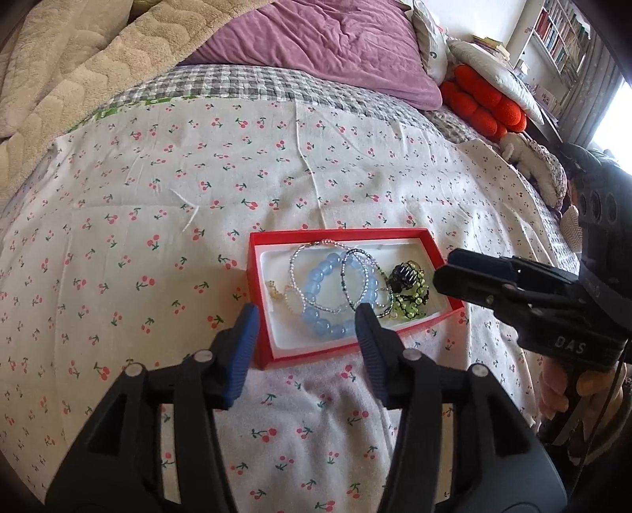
The distance of the surface at column 287, row 85 from the cherry-print bedspread at pixel column 158, row 197 is about 30.4 cm.
The surface at column 179, row 87 and the surface at column 405, row 126 are 42.0 cm apart.
Between the surface at column 179, row 87 and the cherry-print bedspread at pixel column 158, row 197, the greater distance from the camera belongs to the surface at column 179, row 87.
A straight line from the surface at column 450, row 322 to the surface at column 415, row 248 would be 10.1 cm long.
The 3D distance between the surface at column 327, row 222 and the surface at column 245, row 126 comes to 18.5 cm.
The image puts the surface at column 450, row 322 at a depth of 23.4 cm.
The distance between the camera and the surface at column 415, row 248 comes out to 23.1 cm.
The camera is separated from the surface at column 287, row 85 by 36.3 cm.
